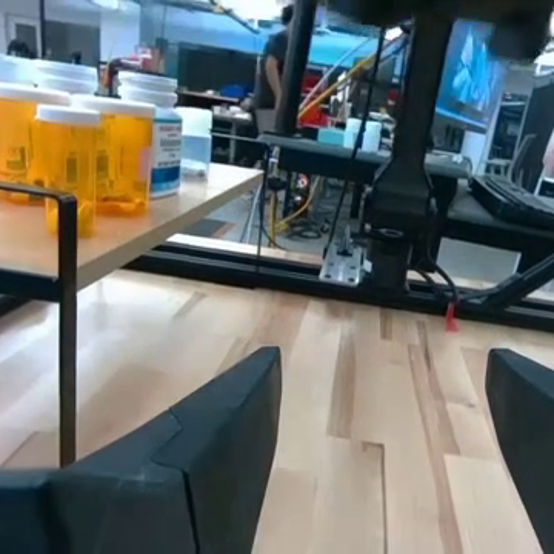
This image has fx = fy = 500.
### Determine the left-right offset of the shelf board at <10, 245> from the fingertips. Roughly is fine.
From here, 16 cm to the left.

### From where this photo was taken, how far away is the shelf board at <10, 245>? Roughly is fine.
I'd estimate 23 cm.

